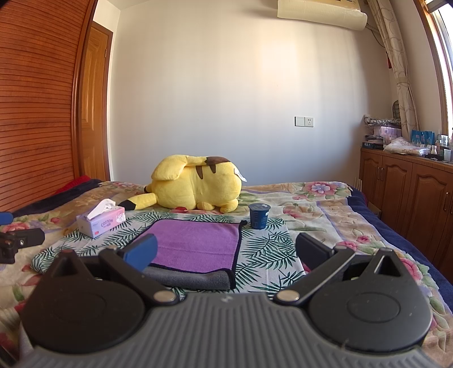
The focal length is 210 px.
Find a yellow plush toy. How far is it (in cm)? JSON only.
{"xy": [202, 183], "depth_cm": 81.9}
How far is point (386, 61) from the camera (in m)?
1.34
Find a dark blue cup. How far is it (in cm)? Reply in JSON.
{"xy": [258, 210], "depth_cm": 60.0}
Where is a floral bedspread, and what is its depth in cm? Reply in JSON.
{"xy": [316, 209], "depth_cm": 79.7}
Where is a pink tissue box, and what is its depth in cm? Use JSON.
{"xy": [95, 226], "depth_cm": 51.0}
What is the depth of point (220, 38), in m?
1.54
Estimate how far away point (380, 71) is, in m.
1.40
